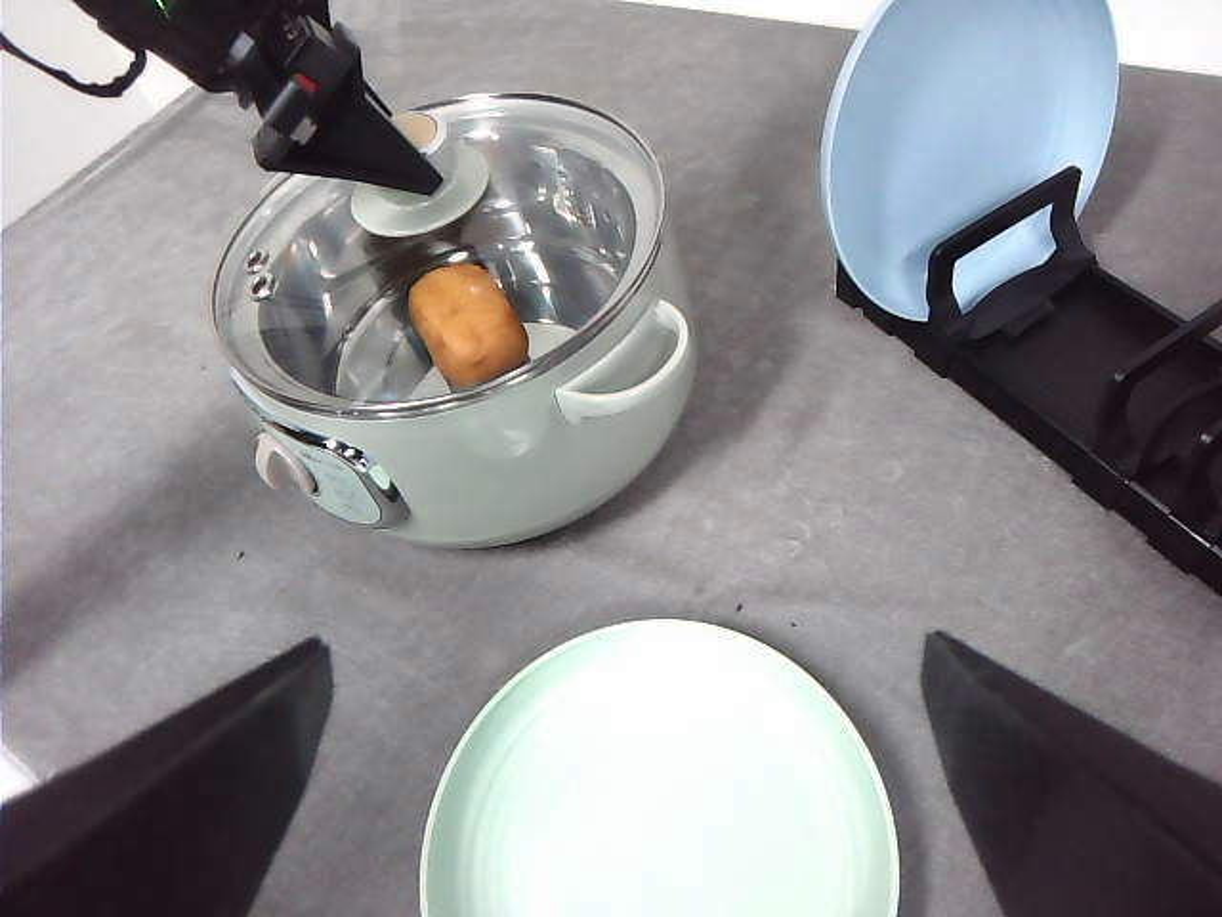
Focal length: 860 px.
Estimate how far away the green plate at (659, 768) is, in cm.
38.2
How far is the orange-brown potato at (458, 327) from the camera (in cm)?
48.2
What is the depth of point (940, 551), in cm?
44.7
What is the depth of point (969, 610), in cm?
42.6
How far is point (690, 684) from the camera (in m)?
0.416
